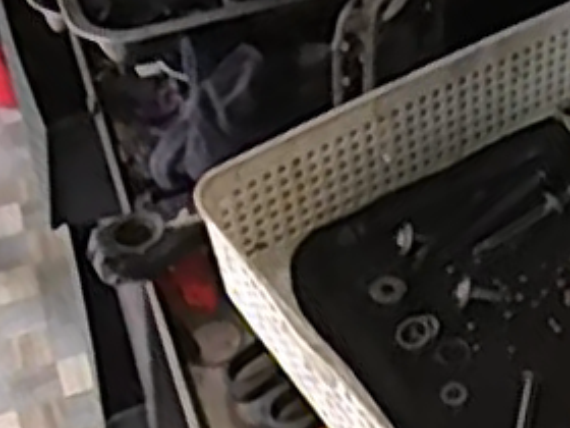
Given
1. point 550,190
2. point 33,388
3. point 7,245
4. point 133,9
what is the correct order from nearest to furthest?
point 550,190 → point 133,9 → point 33,388 → point 7,245

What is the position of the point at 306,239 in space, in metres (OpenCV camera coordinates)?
(0.013, 0.015, 0.736)

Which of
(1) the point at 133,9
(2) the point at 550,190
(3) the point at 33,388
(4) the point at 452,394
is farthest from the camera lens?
(3) the point at 33,388

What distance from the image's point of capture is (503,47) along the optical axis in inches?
29.11

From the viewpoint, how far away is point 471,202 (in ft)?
2.396

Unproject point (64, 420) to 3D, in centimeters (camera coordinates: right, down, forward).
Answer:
(-30.1, 28.3, 173.3)

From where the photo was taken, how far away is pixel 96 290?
1.325m

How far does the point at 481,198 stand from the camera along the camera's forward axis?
28.87 inches

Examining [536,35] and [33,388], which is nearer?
[536,35]

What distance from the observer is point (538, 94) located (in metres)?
0.777

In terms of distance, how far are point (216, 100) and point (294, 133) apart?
0.070 m

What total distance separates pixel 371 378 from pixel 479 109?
0.632ft

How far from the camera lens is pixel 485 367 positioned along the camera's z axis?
0.665 m

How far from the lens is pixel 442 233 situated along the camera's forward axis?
0.721 metres

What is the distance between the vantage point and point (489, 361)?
66.7cm

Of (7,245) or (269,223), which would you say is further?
(7,245)

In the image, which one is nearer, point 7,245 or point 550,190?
point 550,190

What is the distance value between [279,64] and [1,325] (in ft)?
3.712

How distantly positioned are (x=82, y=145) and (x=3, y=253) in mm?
899

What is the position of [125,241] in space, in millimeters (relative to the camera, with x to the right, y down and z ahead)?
(-96, 16, 756)

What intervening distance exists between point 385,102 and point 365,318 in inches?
4.95

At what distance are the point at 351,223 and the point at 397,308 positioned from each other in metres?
0.070

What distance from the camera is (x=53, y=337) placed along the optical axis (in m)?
1.791
